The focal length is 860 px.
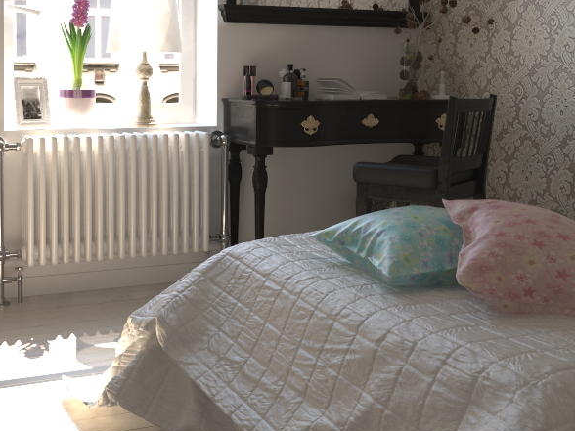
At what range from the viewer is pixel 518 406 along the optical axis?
1.29m

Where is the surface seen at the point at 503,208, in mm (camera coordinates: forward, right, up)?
(1802, 435, 17)

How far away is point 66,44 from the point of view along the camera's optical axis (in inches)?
148

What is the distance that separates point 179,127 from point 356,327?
2292mm

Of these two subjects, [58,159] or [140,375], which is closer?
[140,375]

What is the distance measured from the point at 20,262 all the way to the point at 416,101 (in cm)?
185

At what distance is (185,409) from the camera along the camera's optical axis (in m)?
2.09

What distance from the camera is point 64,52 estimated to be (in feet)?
12.3

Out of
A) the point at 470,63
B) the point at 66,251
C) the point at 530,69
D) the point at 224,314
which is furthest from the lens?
the point at 470,63

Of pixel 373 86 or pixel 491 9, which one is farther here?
pixel 373 86

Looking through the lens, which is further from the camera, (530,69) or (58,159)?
(530,69)

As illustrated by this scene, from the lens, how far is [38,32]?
3.68m

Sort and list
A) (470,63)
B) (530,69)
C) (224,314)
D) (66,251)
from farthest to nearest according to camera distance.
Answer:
(470,63)
(530,69)
(66,251)
(224,314)

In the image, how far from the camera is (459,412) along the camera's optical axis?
139 centimetres

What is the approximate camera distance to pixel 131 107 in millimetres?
3926

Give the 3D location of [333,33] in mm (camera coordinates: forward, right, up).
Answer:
(4094, 224, 869)

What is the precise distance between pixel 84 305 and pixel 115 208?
1.40 ft

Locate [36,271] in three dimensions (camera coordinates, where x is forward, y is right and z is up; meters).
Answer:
(3.59, -1.05, -0.23)

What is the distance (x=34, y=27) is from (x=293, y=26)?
1191 millimetres

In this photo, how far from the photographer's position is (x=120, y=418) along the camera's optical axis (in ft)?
7.85

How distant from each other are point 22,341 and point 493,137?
2.22 m

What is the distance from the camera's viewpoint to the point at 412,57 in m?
4.01

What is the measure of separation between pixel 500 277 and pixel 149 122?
2406 millimetres
